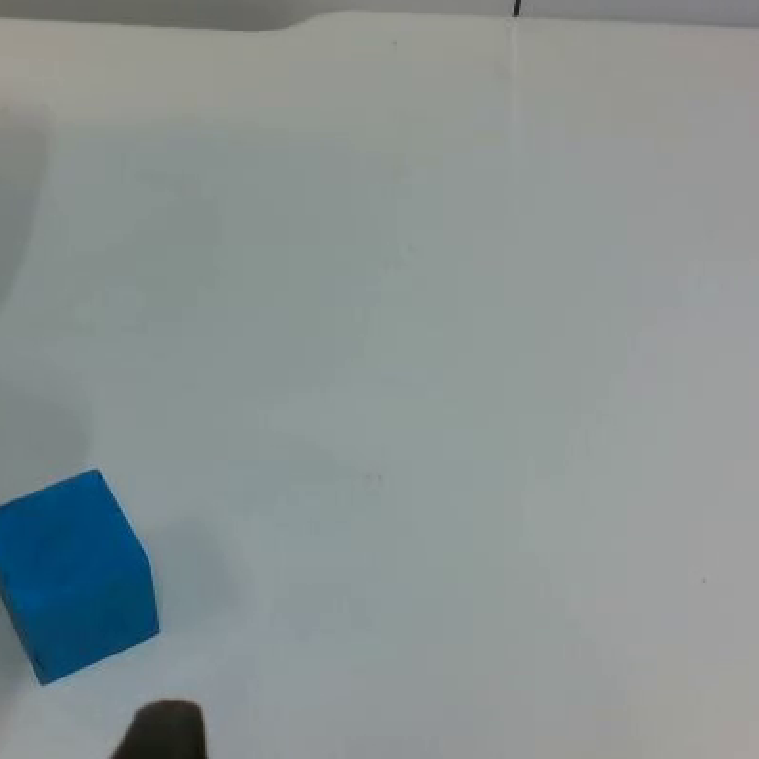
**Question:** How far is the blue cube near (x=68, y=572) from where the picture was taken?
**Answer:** 16.0 inches

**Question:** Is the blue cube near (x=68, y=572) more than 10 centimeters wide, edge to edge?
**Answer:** no

